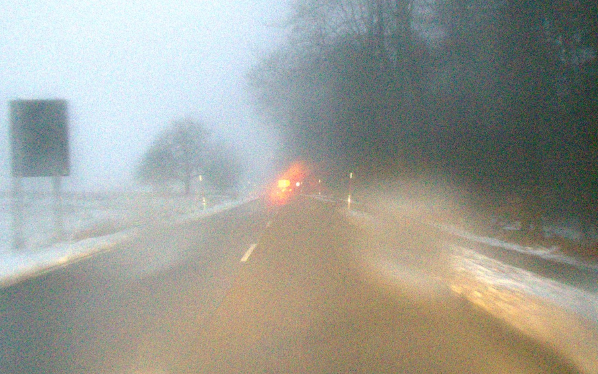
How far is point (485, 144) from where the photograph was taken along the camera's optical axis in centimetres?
2544

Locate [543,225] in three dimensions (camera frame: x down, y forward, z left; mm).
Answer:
(1503, 26337, -9965)

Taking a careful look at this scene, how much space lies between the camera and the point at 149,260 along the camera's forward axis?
1349 centimetres

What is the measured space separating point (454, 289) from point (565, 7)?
5.45 m

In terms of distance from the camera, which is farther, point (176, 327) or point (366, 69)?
point (366, 69)

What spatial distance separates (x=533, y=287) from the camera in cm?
959

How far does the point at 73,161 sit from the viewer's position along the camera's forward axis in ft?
58.4

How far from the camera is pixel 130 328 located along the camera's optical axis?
7.25 meters

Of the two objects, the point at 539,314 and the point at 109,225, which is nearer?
the point at 539,314

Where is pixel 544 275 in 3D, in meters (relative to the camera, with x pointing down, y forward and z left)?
(1.43, 10.97, -4.15)

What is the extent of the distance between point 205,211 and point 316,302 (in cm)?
3185

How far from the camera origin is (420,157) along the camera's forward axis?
36222mm

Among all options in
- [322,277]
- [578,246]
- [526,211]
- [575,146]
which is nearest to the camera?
[322,277]

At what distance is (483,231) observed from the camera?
80.3 feet

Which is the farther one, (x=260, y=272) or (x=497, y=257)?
(x=497, y=257)

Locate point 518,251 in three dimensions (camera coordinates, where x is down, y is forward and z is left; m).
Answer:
(1.55, 16.26, -5.52)

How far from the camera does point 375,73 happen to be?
111 ft

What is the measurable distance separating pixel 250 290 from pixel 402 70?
17391mm

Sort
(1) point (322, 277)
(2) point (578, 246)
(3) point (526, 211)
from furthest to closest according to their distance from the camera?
(3) point (526, 211) > (2) point (578, 246) > (1) point (322, 277)

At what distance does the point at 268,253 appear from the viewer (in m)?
15.1

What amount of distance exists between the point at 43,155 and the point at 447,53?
15.3 m

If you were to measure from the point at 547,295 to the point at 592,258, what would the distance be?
6485 millimetres

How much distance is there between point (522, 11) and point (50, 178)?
12.6 metres
